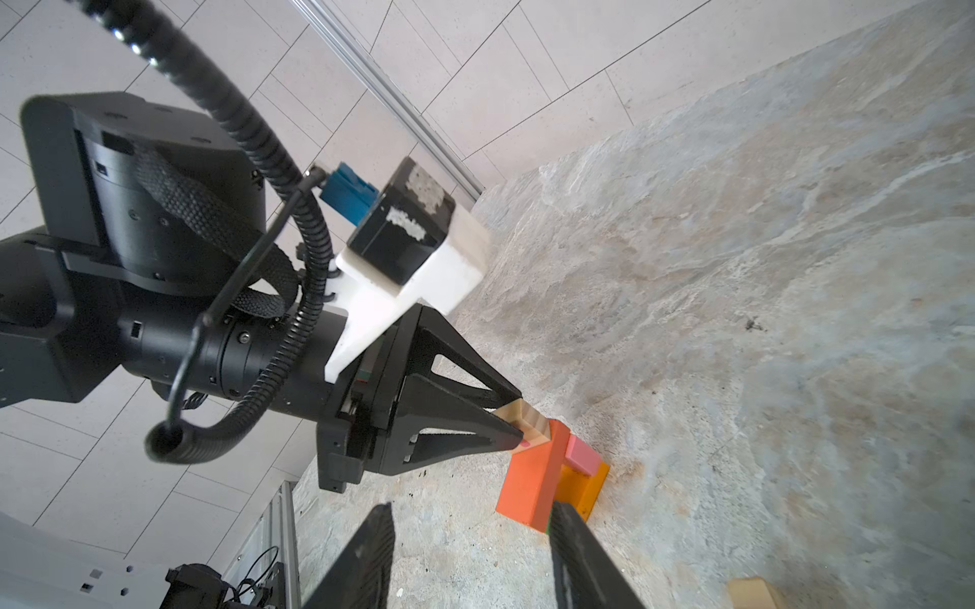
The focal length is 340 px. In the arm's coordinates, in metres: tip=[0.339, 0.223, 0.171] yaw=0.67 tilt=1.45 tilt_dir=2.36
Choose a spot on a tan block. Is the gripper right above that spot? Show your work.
Tan block: at (524, 421)
Where the gripper would land: below the image
Error right in the image ~ -0.018 m
Error up in the image ~ 0.082 m
Image right, in the arm's axes = (cos(yaw), sin(yaw)) = (cos(0.67), sin(0.67)) = (0.784, 0.621)
Image up, in the arm's axes = (-sin(yaw), cos(yaw)) = (-0.621, 0.784)
Move = error right * image right + error up * image up = -0.018 * (0.784, 0.621) + 0.082 * (-0.621, 0.784) = (-0.065, 0.053) m
New position = tip + move = (0.339, 0.223) + (-0.065, 0.053) = (0.274, 0.276) m
Distance to move = sqrt((-0.065)**2 + 0.053**2) = 0.084 m
Lined up (within 0.02 m)? 0.084 >= 0.02, so no
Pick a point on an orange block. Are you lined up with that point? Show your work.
Orange block: at (529, 485)
Where the gripper would land: below the image
Error right in the image ~ -0.037 m
Error up in the image ~ 0.064 m
Image right, in the arm's axes = (cos(yaw), sin(yaw)) = (cos(0.67), sin(0.67)) = (0.784, 0.621)
Image up, in the arm's axes = (-sin(yaw), cos(yaw)) = (-0.621, 0.784)
Move = error right * image right + error up * image up = -0.037 * (0.784, 0.621) + 0.064 * (-0.621, 0.784) = (-0.069, 0.027) m
New position = tip + move = (0.339, 0.223) + (-0.069, 0.027) = (0.270, 0.250) m
Distance to move = sqrt((-0.069)**2 + 0.027**2) = 0.074 m
Lined up (within 0.02 m)? 0.074 >= 0.02, so no
